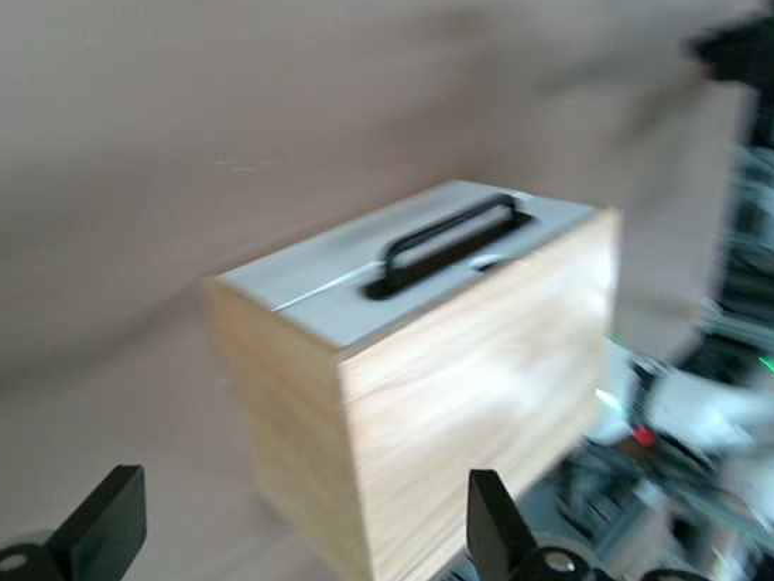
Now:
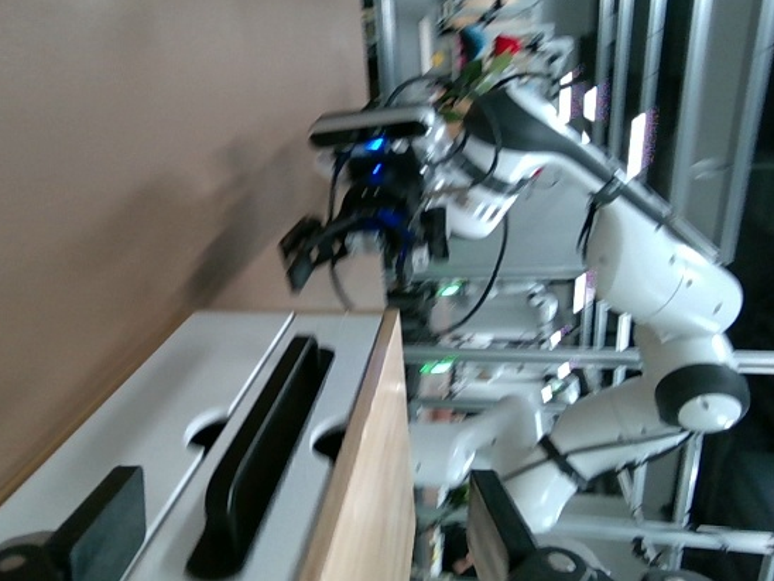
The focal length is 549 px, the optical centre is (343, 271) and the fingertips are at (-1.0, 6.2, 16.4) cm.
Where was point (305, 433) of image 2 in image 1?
[471, 255]
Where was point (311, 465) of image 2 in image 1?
[463, 271]
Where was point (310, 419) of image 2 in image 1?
[480, 249]
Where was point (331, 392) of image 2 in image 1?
[508, 240]
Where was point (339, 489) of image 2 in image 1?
[470, 285]
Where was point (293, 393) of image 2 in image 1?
[483, 235]
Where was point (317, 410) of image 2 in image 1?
[489, 246]
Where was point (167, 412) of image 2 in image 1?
[394, 229]
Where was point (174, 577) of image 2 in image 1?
[355, 291]
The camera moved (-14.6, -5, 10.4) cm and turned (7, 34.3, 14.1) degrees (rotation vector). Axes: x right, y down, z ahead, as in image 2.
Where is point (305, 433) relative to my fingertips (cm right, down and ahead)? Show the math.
Same point in image 1: (471, 255)
Lens distortion: small
With the camera's turn undone = (471, 255) rotated by (-7, -34.3, -14.1) degrees = (134, 335)
Parallax in x = 134 - 305 = -171 px
Pixels from centre = 134 - 343 = -209 px
Depth = (focal length * move right - pixels from centre * move ahead) / parallax = (549 * (-14.6) - (-209) * 10.4) / (-171) = (-8015.4 - (-2173.6)) / (-171) = -5841.8 / (-171) = 34.2 cm
Right of the camera = (x - centre x) * depth / focal length = (305 - 343) * 34.2 / 549 = -2.4 cm
Down from the camera = (y - centre y) * depth / focal length = (433 - 271) * 34.2 / 549 = 10.1 cm
Offset = (right, down, depth) - fingertips = (-2.4, 10.1, 34.2) - (-1.0, 6.2, 16.4) = (-1.4, 3.9, 17.8) cm
Between the fingers? no
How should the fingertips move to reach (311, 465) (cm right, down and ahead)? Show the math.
Same point in image 1: (463, 271)
Lens distortion: small
With the camera's turn undone = (463, 271) rotated by (-7, -34.3, -14.1) degrees = (130, 354)
Parallax in x = 130 - 311 = -181 px
Pixels from centre = 130 - 343 = -213 px
Depth = (focal length * move right - pixels from centre * move ahead) / parallax = (549 * (-14.6) - (-213) * 10.4) / (-181) = (-8015.4 - (-2215.2)) / (-181) = -5800.2 / (-181) = 32.0 cm
Right of the camera = (x - centre x) * depth / focal length = (311 - 343) * 32.0 / 549 = -1.9 cm
Down from the camera = (y - centre y) * depth / focal length = (465 - 271) * 32.0 / 549 = 11.3 cm
Offset = (right, down, depth) - fingertips = (-1.9, 11.3, 32.0) - (-1.0, 6.2, 16.4) = (-0.9, 5.1, 15.6) cm
Between the fingers? no
